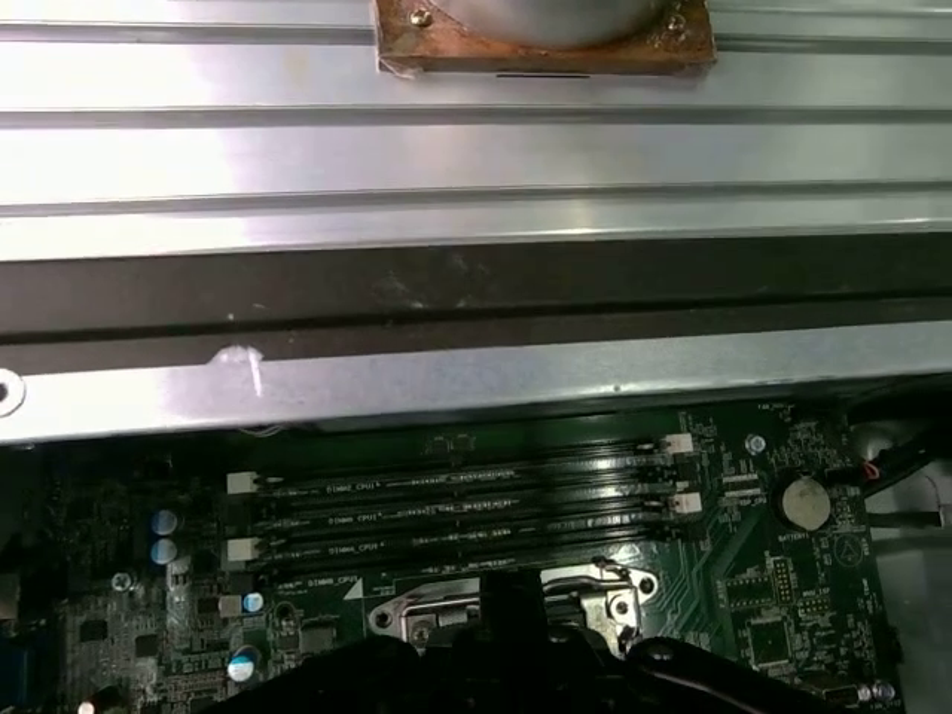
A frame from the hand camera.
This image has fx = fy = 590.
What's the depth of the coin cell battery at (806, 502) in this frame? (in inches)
Around 8.8 inches
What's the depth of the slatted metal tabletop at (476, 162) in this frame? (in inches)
Around 10.3 inches
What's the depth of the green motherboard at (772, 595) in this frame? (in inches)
Around 8.7 inches
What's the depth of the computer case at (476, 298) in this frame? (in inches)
Around 2.6 inches
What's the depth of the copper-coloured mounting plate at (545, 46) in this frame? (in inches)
Around 10.4 inches
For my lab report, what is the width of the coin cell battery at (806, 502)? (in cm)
Around 2.0 centimeters
